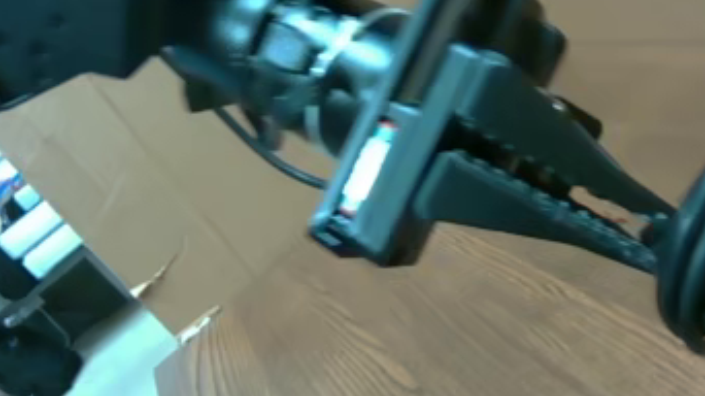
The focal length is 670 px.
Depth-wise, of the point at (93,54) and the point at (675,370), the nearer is the point at (93,54).
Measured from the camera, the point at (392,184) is 19 centimetres away.
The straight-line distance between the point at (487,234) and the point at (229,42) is 55 centimetres.
